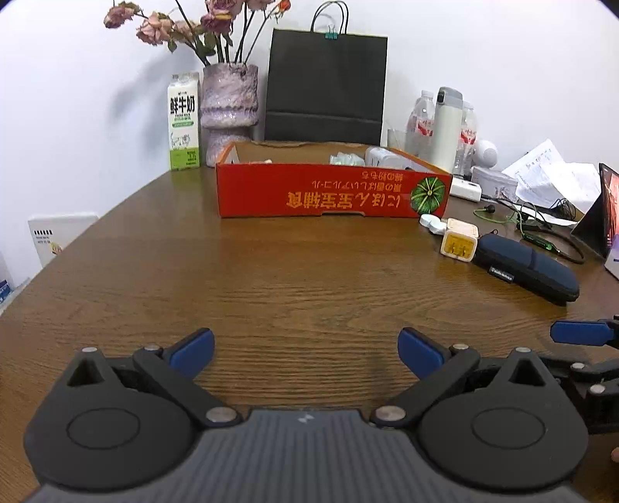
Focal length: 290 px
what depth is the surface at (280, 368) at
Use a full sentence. In this image, the depth of the surface at (280, 368) is roughly 16.5 cm.
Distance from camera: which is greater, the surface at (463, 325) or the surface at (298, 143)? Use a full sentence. Of the surface at (463, 325) and the surface at (298, 143), the more distant from the viewpoint is the surface at (298, 143).
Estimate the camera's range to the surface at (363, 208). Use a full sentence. The image puts the surface at (363, 208) at a depth of 37.5 cm.
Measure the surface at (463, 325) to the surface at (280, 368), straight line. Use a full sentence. The surface at (463, 325) and the surface at (280, 368) are 14.5 cm apart.
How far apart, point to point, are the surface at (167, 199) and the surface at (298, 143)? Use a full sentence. The surface at (298, 143) lies at a distance from the surface at (167, 199) of about 26.5 cm.
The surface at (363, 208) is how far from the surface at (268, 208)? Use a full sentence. Measured point to point, the surface at (268, 208) and the surface at (363, 208) are 12.4 cm apart.
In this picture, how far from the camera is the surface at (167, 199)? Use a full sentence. Along the camera's viewing axis, the surface at (167, 199) is 41.8 cm out.
